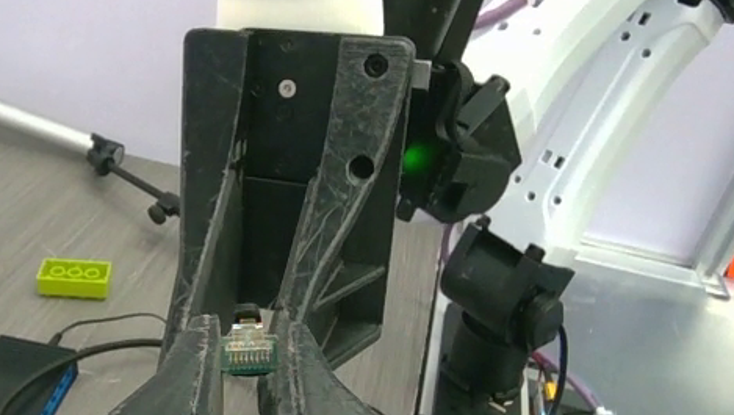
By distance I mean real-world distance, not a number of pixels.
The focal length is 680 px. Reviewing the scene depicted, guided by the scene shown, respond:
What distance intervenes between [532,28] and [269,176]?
22.0cm

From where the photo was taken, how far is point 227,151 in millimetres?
210

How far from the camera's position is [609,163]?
1.668 feet

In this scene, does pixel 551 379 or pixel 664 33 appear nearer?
pixel 664 33

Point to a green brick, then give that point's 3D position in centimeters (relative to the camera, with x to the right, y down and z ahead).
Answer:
[72, 277], at (-27.1, 6.4, 58.9)

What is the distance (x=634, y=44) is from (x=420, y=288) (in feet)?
1.068

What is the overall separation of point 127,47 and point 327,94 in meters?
0.697

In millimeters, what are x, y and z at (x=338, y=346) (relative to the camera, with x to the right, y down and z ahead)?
(-10, 46, 222)

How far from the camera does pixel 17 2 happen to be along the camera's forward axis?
0.831 metres

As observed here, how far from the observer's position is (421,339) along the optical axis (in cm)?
64.5

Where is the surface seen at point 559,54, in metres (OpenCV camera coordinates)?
(0.101, -0.082, 0.392)

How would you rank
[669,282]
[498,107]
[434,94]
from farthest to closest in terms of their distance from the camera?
[669,282]
[498,107]
[434,94]

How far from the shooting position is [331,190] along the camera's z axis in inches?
7.98

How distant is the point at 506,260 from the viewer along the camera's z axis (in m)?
0.518

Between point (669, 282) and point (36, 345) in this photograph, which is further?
point (669, 282)

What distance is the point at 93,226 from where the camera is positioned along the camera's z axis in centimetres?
70.2

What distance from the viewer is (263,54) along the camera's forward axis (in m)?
0.224

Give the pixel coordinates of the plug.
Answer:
(251, 345)

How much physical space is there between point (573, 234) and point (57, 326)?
0.428 meters
